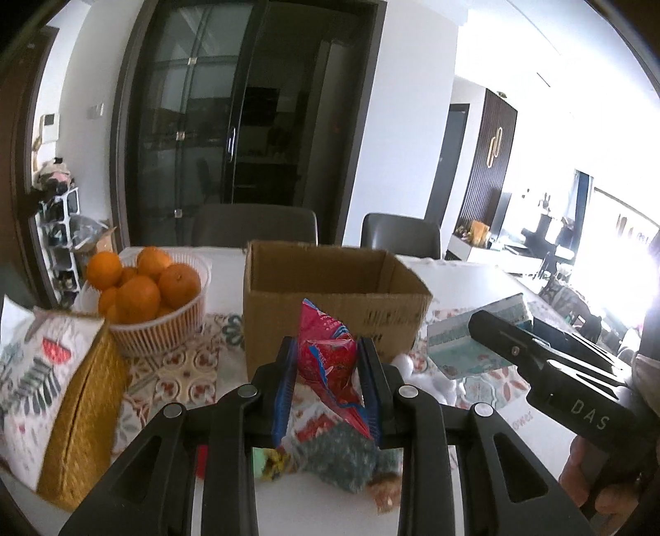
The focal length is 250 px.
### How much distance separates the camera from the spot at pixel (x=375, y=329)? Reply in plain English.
The z-distance from the camera to the spot at pixel (x=375, y=329) is 30.7 cm.

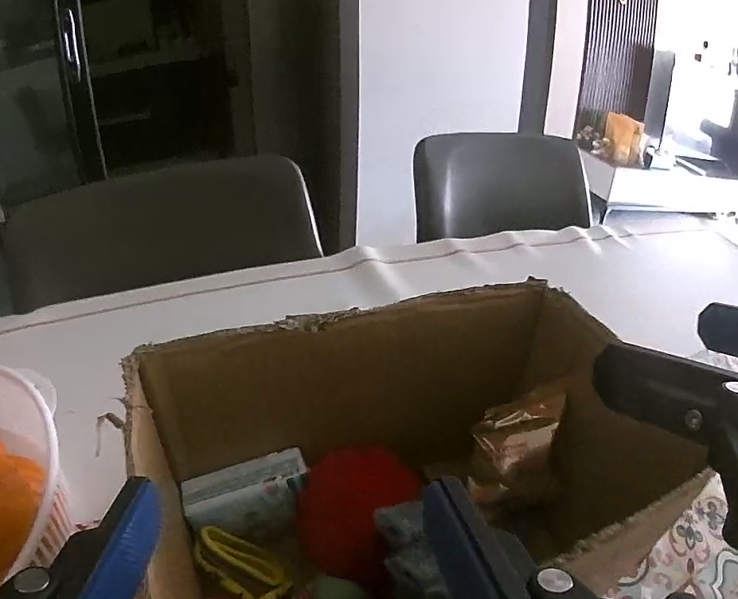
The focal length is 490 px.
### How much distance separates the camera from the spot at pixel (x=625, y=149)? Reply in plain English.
The z-distance from the camera to the spot at pixel (x=625, y=149) is 241.6 cm.

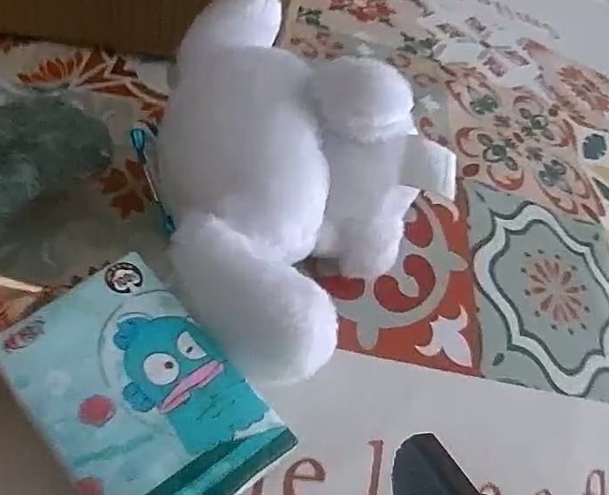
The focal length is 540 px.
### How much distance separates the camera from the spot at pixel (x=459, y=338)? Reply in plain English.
The z-distance from the camera to the spot at pixel (x=459, y=338) is 19.6 cm.

